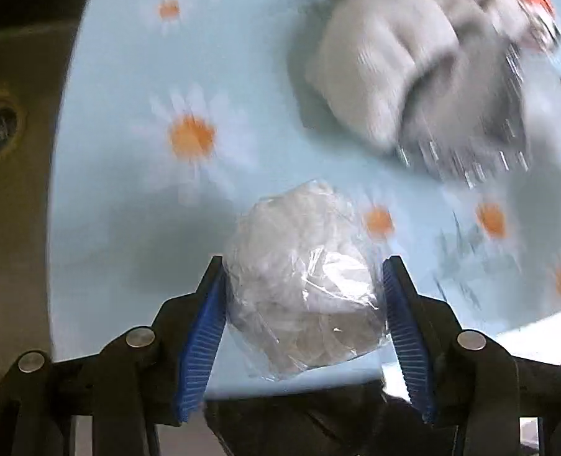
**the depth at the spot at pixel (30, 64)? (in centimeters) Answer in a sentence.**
The z-distance from the camera to the spot at pixel (30, 64) is 37.3 centimeters.

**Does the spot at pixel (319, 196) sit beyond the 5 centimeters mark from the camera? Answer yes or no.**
Yes

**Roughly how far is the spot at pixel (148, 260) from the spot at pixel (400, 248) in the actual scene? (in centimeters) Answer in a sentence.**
The spot at pixel (400, 248) lies at a distance from the spot at pixel (148, 260) of about 12.3 centimeters.

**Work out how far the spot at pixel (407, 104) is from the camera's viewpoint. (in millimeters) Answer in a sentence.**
The range from the camera to the spot at pixel (407, 104) is 169 millimeters.

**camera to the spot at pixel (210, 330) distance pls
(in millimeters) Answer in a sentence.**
The estimated depth of the spot at pixel (210, 330) from the camera is 97 millimeters.

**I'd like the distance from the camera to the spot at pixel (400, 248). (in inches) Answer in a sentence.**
The camera sees the spot at pixel (400, 248) at a depth of 7.4 inches.

